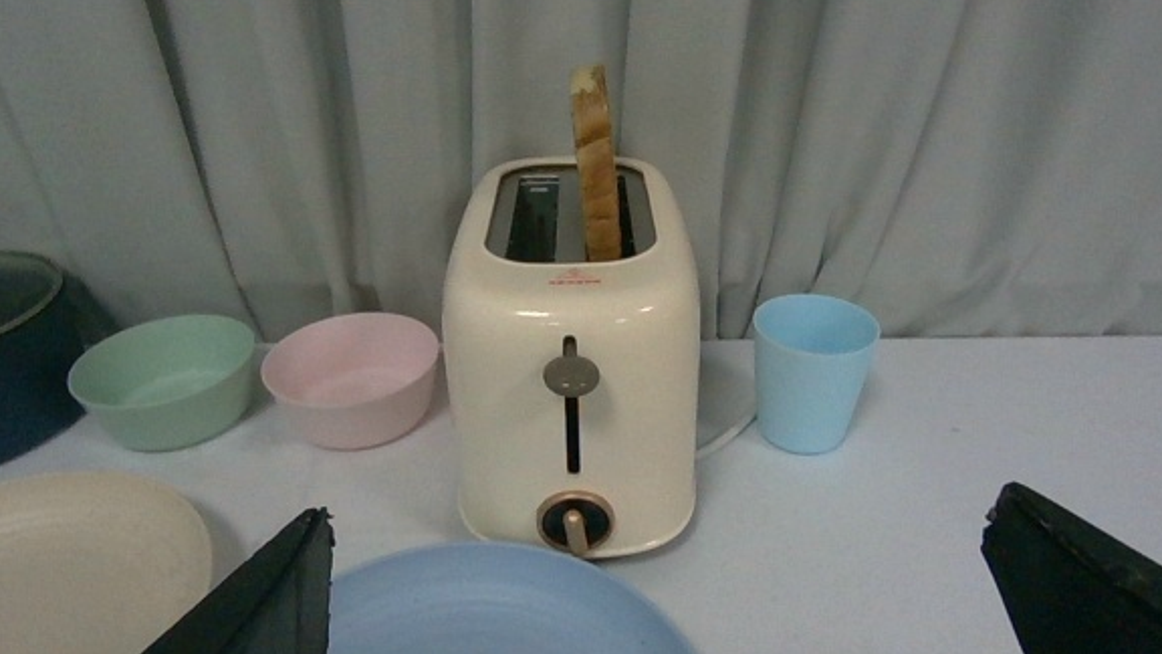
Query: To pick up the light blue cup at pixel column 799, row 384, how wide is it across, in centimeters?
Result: 6.3 centimeters
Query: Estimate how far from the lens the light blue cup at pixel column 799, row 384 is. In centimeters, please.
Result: 47.8 centimeters
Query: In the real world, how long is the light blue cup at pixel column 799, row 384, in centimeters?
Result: 10.1 centimeters
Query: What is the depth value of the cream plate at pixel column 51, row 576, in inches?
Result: 17.1 inches
